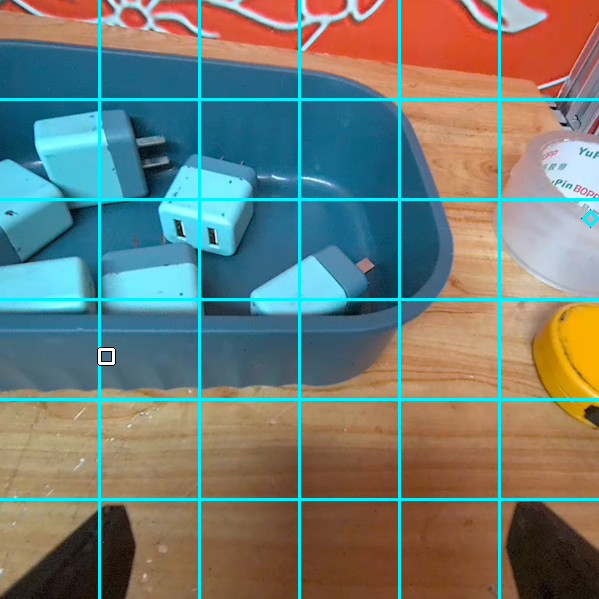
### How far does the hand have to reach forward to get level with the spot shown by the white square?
2.2 in

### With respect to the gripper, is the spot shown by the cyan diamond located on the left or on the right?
Right

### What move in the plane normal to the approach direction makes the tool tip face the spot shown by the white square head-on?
Left: 3.0 in, up: 0.2 in

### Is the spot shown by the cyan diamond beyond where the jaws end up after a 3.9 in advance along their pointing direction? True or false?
True

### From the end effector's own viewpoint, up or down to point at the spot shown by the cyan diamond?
Up

